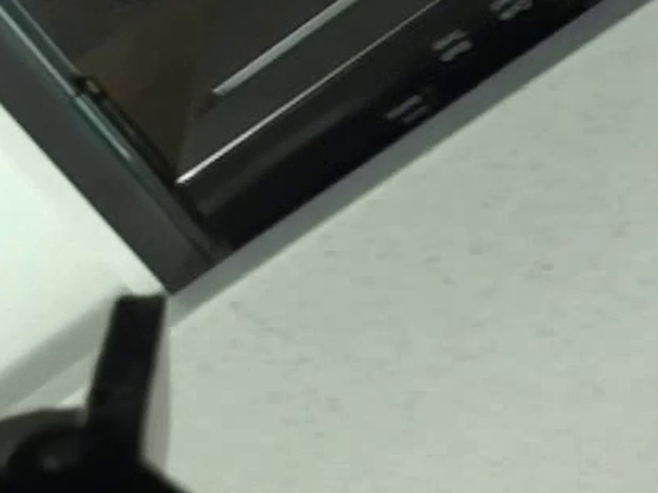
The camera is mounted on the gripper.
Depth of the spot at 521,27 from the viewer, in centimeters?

Around 51 cm.

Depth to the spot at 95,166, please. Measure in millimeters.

Looks like 563 mm.

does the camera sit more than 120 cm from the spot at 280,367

Nope.

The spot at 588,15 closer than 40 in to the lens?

Yep.

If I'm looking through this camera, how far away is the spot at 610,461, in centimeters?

Its depth is about 53 cm.

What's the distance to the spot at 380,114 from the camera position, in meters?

It's 0.52 m away.

